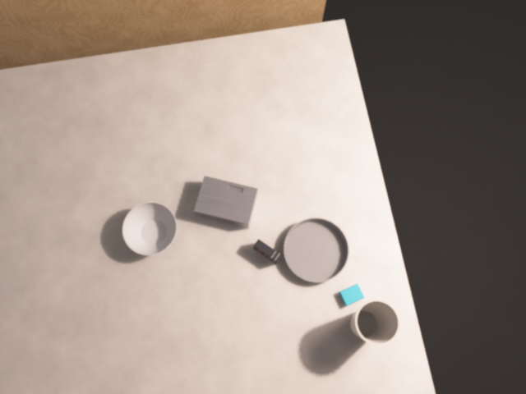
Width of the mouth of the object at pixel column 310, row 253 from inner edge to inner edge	11 cm
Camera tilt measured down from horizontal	75°
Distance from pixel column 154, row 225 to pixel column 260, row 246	21 cm
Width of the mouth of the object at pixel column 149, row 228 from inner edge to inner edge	9 cm
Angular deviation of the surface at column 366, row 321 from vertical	90°
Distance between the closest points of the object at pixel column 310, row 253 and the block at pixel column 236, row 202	7 cm
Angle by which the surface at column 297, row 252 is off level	0°
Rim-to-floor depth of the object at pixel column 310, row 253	2 cm
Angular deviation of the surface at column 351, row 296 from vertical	90°
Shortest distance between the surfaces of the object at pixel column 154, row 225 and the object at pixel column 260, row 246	14 cm
